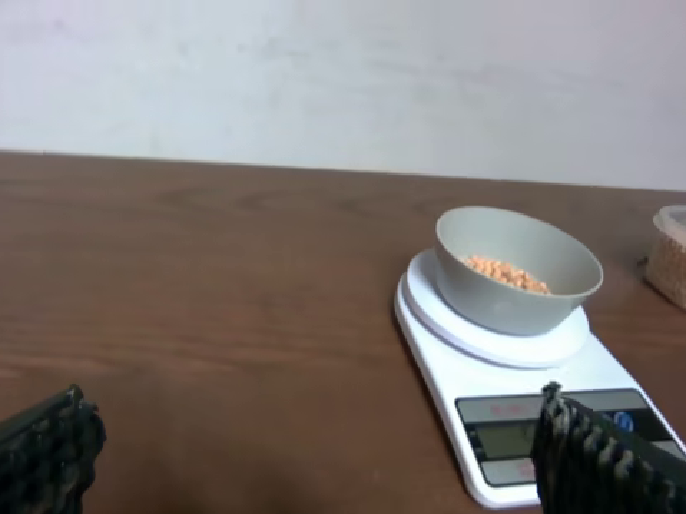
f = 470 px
1. Width across the bowl at pixel x=494, y=234, please. Roughly is fine.
98 millimetres
2. Which is closer to the camera if you compare the bowl at pixel x=494, y=234 and the scale?
the scale
